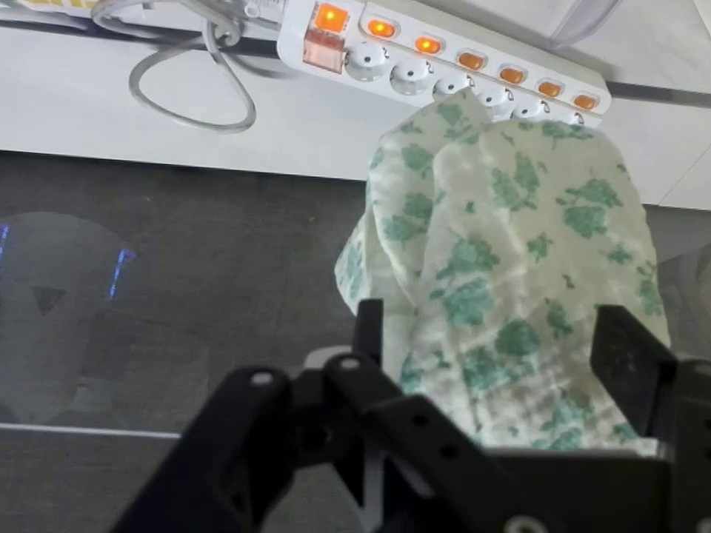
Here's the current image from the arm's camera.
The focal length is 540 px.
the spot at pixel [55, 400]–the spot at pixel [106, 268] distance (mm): 142
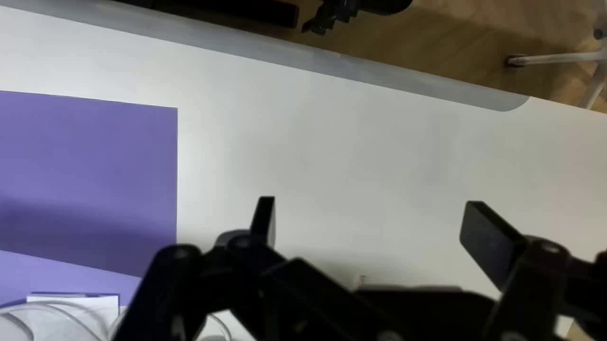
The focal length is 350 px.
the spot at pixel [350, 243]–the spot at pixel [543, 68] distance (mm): 1388
